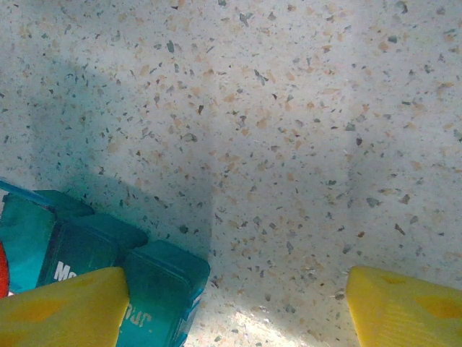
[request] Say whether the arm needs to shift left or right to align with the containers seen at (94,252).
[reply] left
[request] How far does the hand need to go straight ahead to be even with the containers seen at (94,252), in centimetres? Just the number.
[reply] 1.0
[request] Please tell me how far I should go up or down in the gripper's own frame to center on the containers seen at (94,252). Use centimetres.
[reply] up by 0.3
